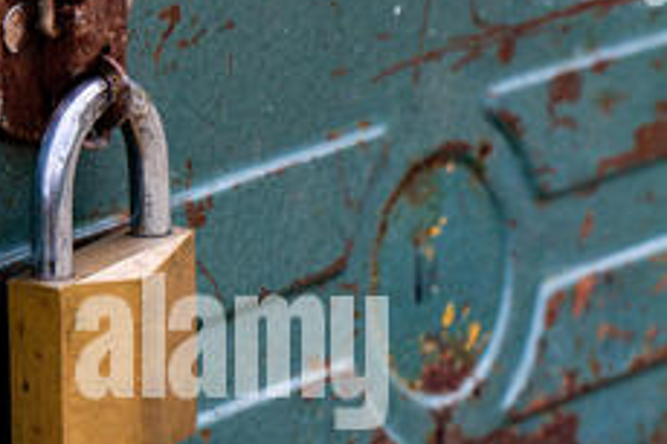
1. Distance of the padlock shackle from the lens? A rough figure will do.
63 centimeters
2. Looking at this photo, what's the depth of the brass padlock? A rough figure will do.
63 centimeters
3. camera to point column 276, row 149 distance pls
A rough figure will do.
69 centimeters
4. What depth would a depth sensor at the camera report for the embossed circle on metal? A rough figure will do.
73 centimeters
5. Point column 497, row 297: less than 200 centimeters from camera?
yes
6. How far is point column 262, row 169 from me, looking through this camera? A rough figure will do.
69 centimeters
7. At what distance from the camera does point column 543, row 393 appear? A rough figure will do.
76 centimeters
